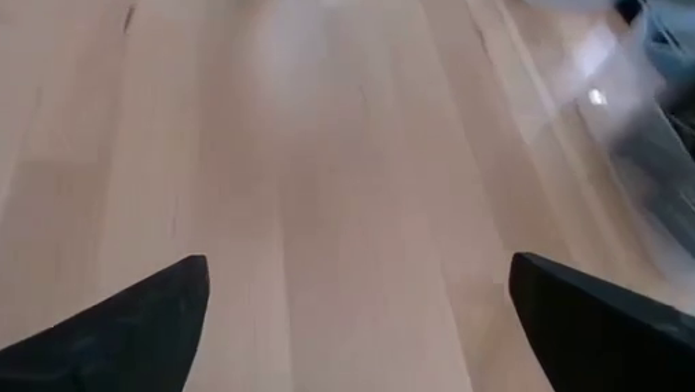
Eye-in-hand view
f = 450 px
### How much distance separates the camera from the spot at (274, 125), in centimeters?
approx. 28.4 cm

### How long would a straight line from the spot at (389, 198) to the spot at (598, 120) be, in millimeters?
approx. 207 mm

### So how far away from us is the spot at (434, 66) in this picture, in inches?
approx. 14.1 in

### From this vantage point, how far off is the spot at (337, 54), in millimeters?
approx. 336 mm

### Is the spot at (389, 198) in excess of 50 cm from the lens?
no

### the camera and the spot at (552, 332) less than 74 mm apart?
no

